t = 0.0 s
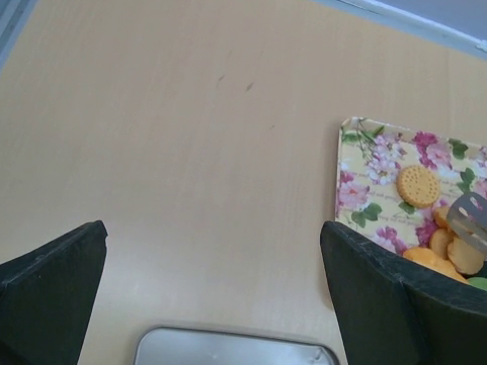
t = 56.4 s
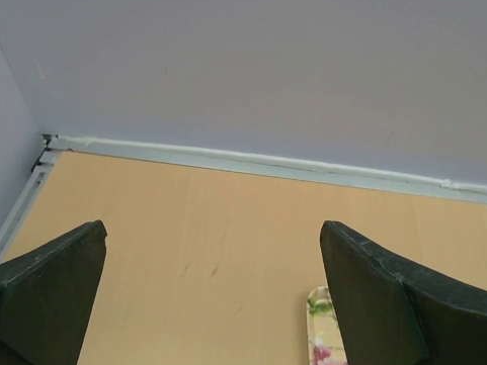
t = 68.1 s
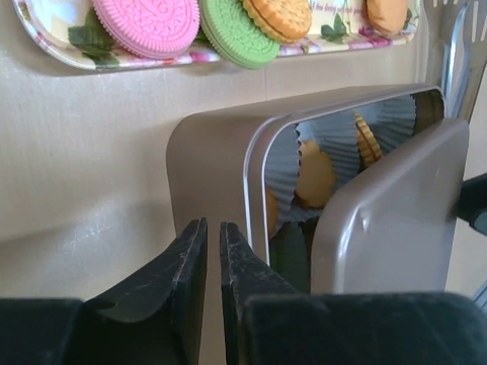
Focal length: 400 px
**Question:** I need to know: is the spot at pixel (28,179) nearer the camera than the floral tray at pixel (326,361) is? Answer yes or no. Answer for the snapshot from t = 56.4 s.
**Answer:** No

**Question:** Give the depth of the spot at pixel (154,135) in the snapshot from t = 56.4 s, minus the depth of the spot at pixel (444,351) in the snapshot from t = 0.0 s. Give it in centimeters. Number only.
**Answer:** 51.9

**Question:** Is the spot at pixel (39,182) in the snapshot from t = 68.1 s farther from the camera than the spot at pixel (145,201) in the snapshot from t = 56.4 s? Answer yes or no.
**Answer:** No

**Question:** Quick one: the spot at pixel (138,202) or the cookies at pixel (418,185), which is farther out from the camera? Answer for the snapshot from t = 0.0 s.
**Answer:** cookies at pixel (418,185)

